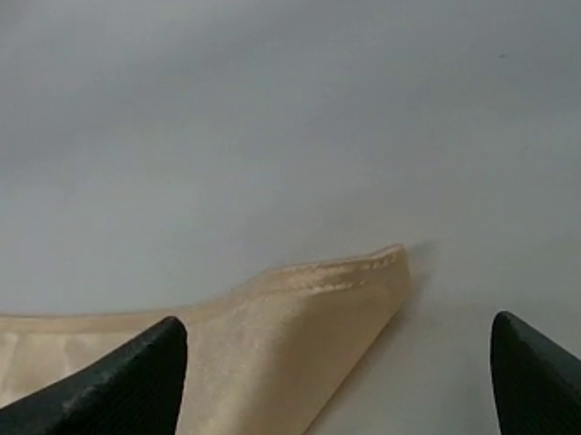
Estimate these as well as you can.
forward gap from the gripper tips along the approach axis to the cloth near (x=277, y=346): 1.2 centimetres
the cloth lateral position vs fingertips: 1.4 centimetres to the left
